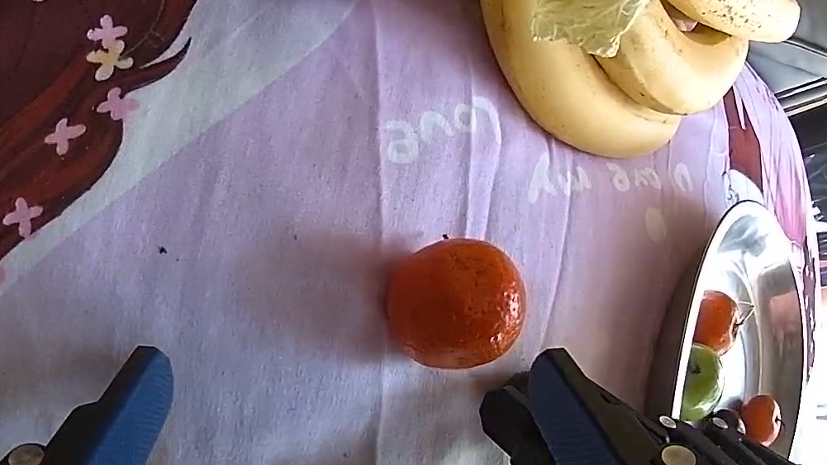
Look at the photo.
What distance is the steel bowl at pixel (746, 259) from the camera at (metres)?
0.253
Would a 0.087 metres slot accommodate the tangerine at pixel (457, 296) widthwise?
yes
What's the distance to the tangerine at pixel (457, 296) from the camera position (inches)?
4.9
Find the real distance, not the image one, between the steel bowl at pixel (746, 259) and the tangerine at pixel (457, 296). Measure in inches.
10.4
